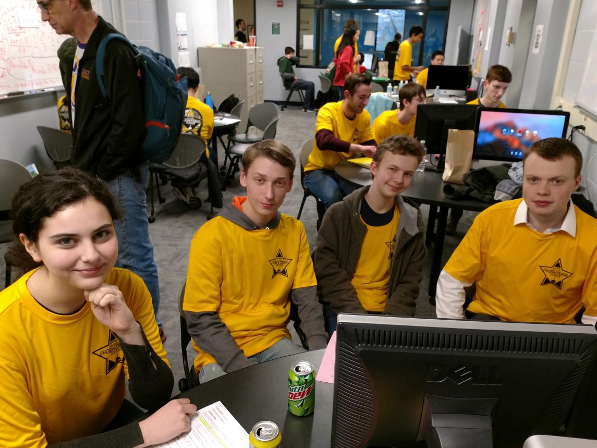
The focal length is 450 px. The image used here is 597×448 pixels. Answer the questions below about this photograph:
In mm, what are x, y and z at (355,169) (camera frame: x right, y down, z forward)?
(383, -362, 2995)

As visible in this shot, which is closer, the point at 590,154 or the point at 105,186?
the point at 105,186

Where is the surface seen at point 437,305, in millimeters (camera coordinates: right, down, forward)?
(520, 304, 1679)

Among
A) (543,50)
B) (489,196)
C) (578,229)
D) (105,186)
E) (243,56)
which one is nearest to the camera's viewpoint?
(105,186)

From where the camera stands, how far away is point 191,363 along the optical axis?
88.4 inches

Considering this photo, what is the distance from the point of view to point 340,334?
27.9 inches

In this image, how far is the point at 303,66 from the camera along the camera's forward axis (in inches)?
405

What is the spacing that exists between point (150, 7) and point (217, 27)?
7.95ft

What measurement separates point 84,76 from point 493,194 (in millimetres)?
2071

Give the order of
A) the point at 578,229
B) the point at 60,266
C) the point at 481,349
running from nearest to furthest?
the point at 481,349 < the point at 60,266 < the point at 578,229

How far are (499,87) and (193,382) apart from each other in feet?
9.75

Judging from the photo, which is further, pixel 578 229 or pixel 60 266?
pixel 578 229

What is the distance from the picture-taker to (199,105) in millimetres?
4111

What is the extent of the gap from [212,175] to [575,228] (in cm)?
303

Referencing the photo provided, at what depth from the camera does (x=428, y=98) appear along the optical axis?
17.7 feet

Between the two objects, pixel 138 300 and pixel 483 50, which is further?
pixel 483 50

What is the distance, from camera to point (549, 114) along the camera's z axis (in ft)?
8.23

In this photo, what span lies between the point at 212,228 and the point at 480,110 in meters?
1.88

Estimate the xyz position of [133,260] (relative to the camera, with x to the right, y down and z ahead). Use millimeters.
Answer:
(-785, 174, 2143)

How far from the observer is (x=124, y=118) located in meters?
1.88

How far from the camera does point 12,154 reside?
362 centimetres

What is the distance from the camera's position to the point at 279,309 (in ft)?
5.07

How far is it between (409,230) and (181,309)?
0.91 metres
